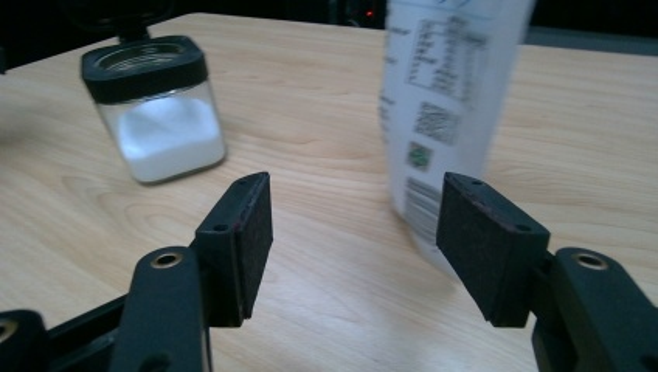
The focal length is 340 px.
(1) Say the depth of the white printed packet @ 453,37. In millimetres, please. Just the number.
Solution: 131
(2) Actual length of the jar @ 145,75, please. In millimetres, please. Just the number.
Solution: 104
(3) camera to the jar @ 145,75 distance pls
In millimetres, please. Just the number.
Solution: 198
